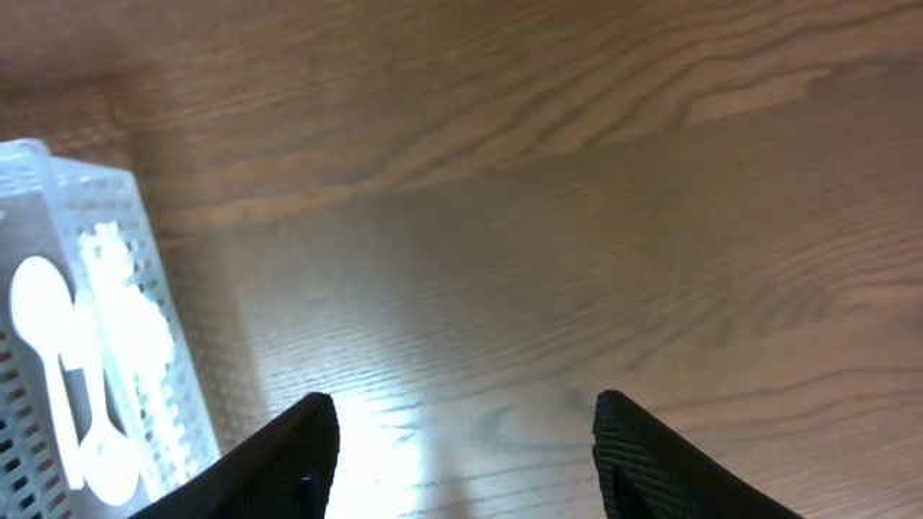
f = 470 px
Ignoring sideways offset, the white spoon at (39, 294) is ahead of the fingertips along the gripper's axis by 20.4 centimeters.
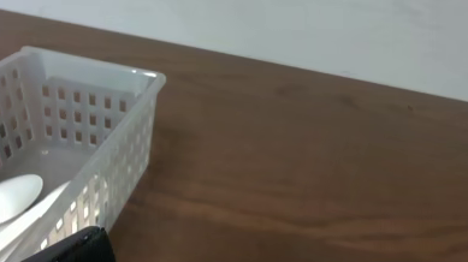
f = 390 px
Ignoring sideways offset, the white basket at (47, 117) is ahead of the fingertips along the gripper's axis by 24.0 centimeters.
